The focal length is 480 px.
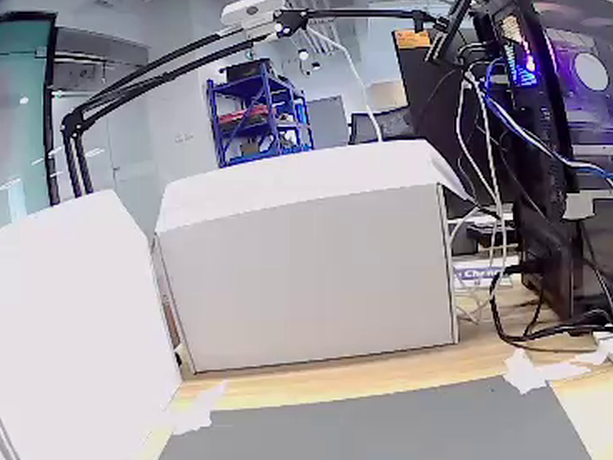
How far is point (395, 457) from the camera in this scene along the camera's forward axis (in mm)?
345

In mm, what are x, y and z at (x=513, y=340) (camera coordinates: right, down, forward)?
(234, 120, 484)

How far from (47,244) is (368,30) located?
533.3cm

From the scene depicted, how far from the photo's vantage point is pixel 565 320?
48.4cm

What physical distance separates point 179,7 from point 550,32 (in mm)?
4878

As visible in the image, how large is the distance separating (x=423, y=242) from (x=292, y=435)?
244 millimetres

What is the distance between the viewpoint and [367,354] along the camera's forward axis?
54.4cm

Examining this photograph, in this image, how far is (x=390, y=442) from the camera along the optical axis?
368 millimetres

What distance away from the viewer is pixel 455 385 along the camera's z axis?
43.2cm

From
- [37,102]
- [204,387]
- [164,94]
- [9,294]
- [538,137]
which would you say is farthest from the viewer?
[164,94]

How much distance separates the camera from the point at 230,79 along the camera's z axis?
418.0cm

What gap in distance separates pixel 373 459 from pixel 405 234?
9.55 inches

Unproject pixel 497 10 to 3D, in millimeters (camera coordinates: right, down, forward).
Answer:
(234, -308, 478)

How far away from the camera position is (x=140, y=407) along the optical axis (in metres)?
0.452

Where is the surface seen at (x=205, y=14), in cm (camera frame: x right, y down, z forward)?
(-120.6, -257.2, 445.5)

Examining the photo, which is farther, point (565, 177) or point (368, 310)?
point (368, 310)

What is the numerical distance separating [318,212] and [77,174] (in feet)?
1.210

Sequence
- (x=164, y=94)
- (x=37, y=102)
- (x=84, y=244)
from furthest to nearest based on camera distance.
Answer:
(x=164, y=94) > (x=37, y=102) > (x=84, y=244)

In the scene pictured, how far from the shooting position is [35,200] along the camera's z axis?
300.5 cm

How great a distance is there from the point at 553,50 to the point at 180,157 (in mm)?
4088

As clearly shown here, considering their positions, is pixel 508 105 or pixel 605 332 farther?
pixel 508 105

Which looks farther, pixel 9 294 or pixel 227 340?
pixel 227 340

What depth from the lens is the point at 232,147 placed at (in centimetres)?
419.6
